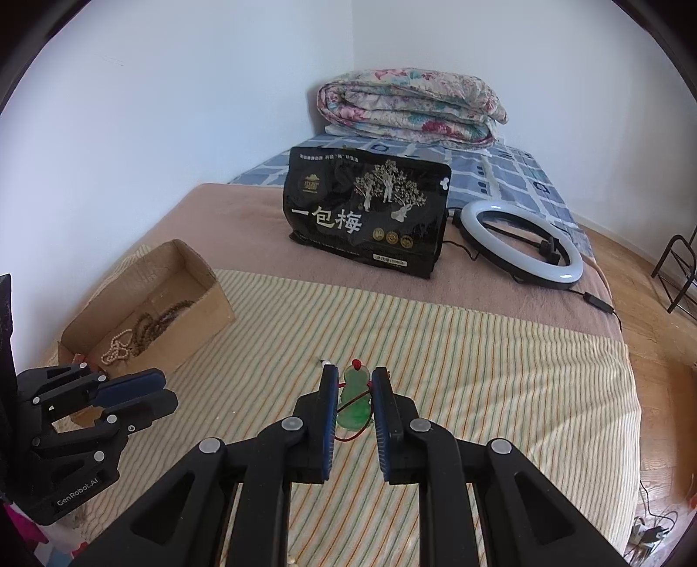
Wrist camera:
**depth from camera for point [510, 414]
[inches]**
I'd estimate 8.5 in.

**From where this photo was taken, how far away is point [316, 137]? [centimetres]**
98.9 cm, roughly.

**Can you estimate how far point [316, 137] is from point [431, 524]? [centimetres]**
Straight line: 122.6 cm.

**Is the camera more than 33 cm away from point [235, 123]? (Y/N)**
Y

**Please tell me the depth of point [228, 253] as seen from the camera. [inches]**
I'd say 15.9 in.

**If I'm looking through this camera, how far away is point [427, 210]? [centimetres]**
29.9 cm from the camera.

